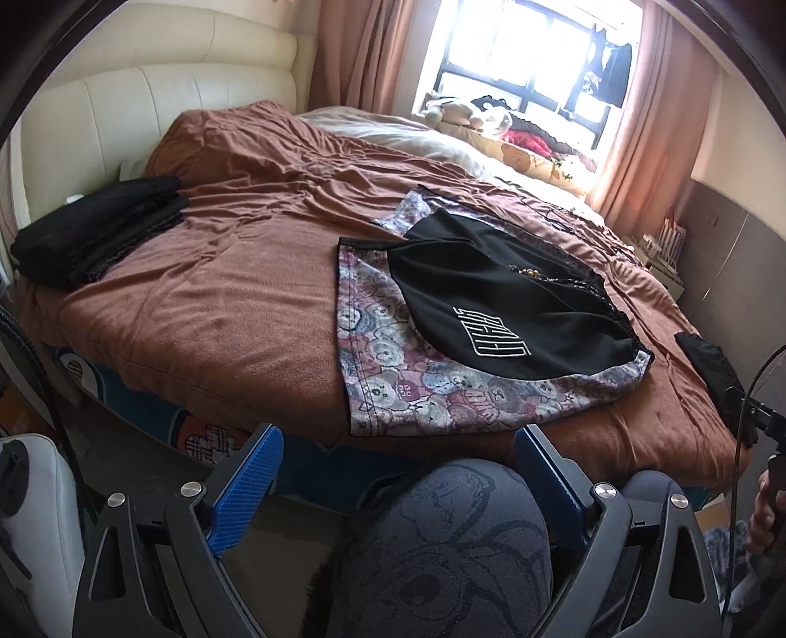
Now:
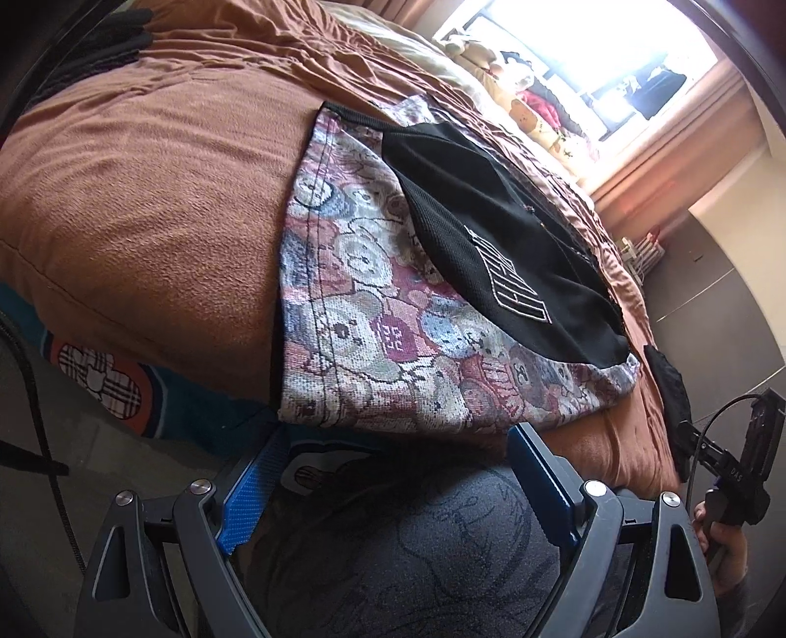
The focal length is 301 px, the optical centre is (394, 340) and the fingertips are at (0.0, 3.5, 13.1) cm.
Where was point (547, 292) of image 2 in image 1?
[536, 329]
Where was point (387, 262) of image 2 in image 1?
[400, 350]
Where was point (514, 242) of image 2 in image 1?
[500, 300]
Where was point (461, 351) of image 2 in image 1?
[448, 390]
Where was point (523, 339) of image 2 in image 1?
[503, 372]
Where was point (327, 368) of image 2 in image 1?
[370, 408]
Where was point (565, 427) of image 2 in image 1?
[552, 424]
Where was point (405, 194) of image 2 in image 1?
[406, 301]
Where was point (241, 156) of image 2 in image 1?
[301, 304]
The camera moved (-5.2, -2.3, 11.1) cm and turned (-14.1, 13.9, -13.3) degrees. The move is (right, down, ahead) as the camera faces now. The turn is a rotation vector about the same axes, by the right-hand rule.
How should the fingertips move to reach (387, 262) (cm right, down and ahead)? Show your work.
Same point in image 1: (400, 350)
Lens distortion: small
Corrected for the turn = (400, 350) rotated by (14.1, -13.9, 13.3) degrees = (332, 267)
Disparity in x = 332 − 387 = -55 px
Pixels from centre = 332 − 394 = -62 px
Depth = (focal length × move right − pixels from centre × move ahead) / disparity = (301 × (-5.2) − (-62) × 11.1) / (-55) = (-1565.2 − (-688.2)) / (-55) = -877 / (-55) = 15.9 cm
Right of the camera = (x − centre x) × depth / focal length = (387 − 394) × 15.9 / 301 = -0.4 cm
Down from the camera = (y − centre y) × depth / focal length = (262 − 340) × 15.9 / 301 = -4.1 cm
Offset = (right, down, depth) − fingertips = (-0.4, -4.1, 15.9) − (0.0, 3.5, 13.1) = (-0.4, -7.6, 2.8) cm
Is that point where the fingertips would close? no
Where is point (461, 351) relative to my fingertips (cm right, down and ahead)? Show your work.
Same point in image 1: (448, 390)
Lens distortion: small
Corrected for the turn = (448, 390) rotated by (14.1, -13.9, 13.3) degrees = (370, 318)
Disparity in x = 370 − 461 = -91 px
Pixels from centre = 370 − 394 = -24 px
Depth = (focal length × move right − pixels from centre × move ahead) / disparity = (301 × (-5.2) − (-24) × 11.1) / (-91) = (-1565.2 − (-266.4)) / (-91) = -1298.8 / (-91) = 14.3 cm
Right of the camera = (x − centre x) × depth / focal length = (461 − 394) × 14.3 / 301 = 3.2 cm
Down from the camera = (y − centre y) × depth / focal length = (351 − 340) × 14.3 / 301 = 0.5 cm
Offset = (right, down, depth) − fingertips = (3.2, 0.5, 14.3) − (0.0, 3.5, 13.1) = (3.2, -3.0, 1.2) cm
Is that point where the fingertips would close? no
